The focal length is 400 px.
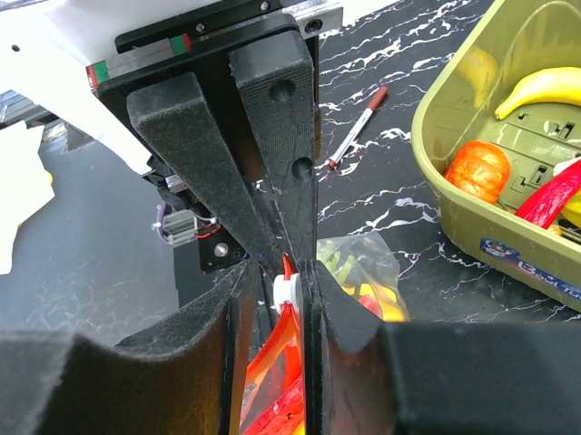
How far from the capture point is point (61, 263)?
633 millimetres

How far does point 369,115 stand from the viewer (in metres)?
0.541

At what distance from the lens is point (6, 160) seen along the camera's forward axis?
773mm

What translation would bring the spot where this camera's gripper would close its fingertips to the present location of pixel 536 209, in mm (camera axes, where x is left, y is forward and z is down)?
(-227, 199, -26)

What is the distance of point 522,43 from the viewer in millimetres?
404

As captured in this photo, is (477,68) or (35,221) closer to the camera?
(477,68)

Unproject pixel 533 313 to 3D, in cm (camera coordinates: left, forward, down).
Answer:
(-23.8, 37.8, 9.4)

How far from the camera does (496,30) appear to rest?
0.356 meters

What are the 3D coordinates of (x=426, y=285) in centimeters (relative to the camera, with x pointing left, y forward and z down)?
(-14.7, 42.3, 7.4)

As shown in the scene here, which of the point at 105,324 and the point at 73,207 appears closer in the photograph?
the point at 105,324

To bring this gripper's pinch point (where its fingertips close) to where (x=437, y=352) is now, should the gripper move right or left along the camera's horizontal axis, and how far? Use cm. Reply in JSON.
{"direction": "right", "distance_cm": 1.8}

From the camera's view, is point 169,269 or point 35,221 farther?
point 35,221

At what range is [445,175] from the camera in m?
0.382

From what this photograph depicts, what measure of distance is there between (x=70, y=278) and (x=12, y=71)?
1.152ft

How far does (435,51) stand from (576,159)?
0.270 m

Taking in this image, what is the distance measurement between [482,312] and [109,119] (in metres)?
0.429

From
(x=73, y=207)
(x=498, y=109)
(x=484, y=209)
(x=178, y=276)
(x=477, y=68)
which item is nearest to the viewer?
(x=484, y=209)

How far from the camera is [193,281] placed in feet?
1.736

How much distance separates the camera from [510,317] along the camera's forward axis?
382 millimetres

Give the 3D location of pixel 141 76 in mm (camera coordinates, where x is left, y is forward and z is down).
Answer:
(41, 110, -39)

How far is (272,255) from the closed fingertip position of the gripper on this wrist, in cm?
0.8

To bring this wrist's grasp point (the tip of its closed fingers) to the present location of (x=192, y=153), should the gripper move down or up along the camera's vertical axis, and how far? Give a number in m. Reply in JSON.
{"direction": "up", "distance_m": 0.039}

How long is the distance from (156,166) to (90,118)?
0.078 metres

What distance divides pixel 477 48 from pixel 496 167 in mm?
108

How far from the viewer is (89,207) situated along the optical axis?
2.198 ft

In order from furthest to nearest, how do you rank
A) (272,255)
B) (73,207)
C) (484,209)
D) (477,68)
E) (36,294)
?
(73,207)
(36,294)
(477,68)
(484,209)
(272,255)

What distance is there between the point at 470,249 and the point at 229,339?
342 mm
